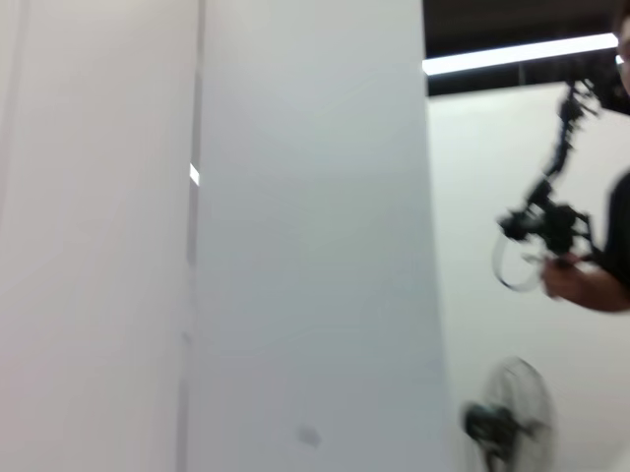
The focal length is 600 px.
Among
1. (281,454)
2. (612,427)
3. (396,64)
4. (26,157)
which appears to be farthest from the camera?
(612,427)

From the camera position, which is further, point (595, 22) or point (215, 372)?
point (595, 22)

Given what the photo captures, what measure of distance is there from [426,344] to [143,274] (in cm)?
42.1

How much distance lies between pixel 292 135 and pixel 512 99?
2.191m

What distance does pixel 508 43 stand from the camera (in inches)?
142.00

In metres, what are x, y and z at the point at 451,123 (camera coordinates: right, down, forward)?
(0.696, -0.564, 2.933)

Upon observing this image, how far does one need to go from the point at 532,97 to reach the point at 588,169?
47.9cm

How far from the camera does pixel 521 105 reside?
9.474 ft

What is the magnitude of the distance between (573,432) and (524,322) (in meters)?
0.471

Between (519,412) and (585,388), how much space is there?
27.9 cm

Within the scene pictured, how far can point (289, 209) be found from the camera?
3.236 feet

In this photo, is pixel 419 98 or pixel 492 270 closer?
pixel 419 98

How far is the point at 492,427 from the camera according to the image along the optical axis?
2.447m

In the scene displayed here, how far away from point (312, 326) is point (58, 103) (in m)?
0.470

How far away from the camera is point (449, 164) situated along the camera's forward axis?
2873 mm

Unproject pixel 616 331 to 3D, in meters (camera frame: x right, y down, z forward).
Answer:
(1.267, 0.384, 2.490)

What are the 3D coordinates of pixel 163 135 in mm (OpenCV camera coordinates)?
(-231, -166, 963)

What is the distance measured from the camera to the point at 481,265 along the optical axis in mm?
2708

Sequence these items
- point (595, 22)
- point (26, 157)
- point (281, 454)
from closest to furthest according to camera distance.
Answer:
point (26, 157), point (281, 454), point (595, 22)

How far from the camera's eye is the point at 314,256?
3.126 ft

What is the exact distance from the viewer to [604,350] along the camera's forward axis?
2483 mm

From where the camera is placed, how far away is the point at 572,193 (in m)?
2.610

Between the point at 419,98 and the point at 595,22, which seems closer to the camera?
the point at 419,98
